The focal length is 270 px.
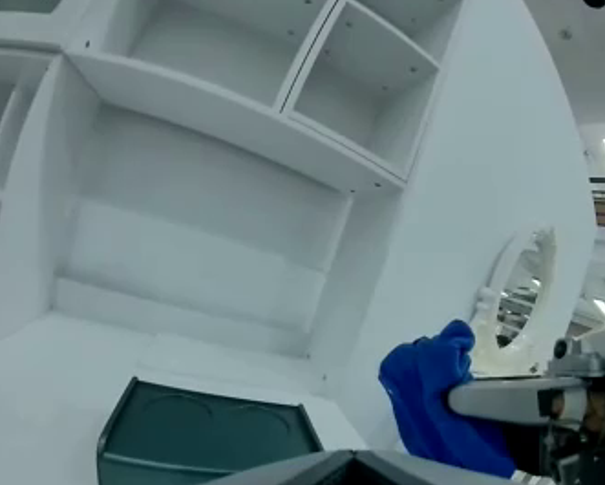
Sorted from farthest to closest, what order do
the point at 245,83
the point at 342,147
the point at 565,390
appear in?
the point at 245,83 → the point at 342,147 → the point at 565,390

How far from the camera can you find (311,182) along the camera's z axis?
2.558ft

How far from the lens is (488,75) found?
946 mm

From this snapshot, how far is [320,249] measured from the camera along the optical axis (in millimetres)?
796

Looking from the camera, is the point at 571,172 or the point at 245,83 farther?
the point at 571,172

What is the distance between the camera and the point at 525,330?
1092 millimetres

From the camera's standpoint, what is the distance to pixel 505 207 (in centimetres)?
100.7

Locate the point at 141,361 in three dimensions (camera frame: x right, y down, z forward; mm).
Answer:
(-332, 220, 493)

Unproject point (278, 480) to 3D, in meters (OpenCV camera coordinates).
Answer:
(-0.010, 0.074, 0.067)

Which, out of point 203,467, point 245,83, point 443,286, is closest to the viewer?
point 203,467

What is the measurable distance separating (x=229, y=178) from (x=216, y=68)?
0.283 m

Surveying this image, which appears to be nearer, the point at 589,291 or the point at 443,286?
the point at 443,286

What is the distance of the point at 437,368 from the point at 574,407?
110mm

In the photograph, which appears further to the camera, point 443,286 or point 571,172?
point 571,172

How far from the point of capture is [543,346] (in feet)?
3.705

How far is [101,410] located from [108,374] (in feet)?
0.352

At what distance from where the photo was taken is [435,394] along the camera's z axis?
0.561 ft

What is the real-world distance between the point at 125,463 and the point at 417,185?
680 millimetres

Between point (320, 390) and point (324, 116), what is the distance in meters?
0.716

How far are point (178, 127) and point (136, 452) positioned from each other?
0.692 m

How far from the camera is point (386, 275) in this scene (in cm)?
56.9

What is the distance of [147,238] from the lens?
672mm

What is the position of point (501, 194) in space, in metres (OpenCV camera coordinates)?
(0.811, -0.239, 0.994)
